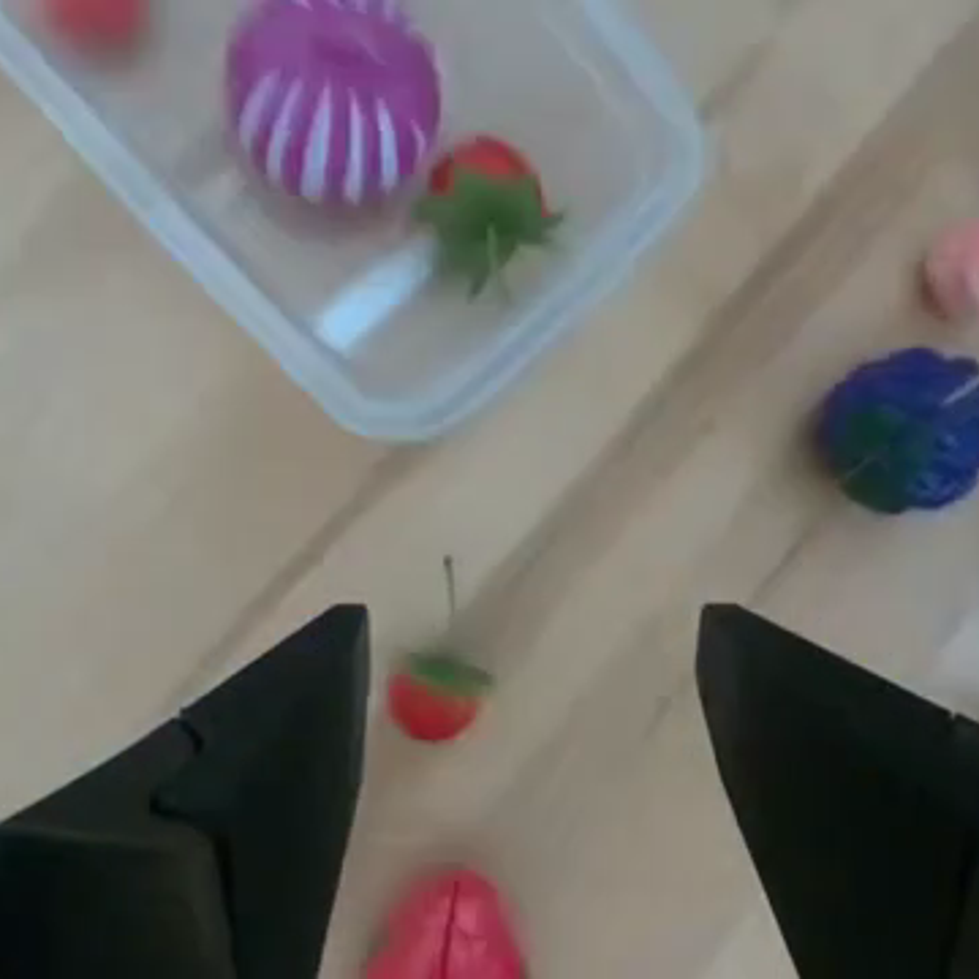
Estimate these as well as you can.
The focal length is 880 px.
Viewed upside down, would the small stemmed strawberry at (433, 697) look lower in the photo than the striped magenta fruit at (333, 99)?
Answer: no
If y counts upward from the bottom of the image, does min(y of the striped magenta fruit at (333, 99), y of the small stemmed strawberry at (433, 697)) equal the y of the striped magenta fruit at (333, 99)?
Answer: no
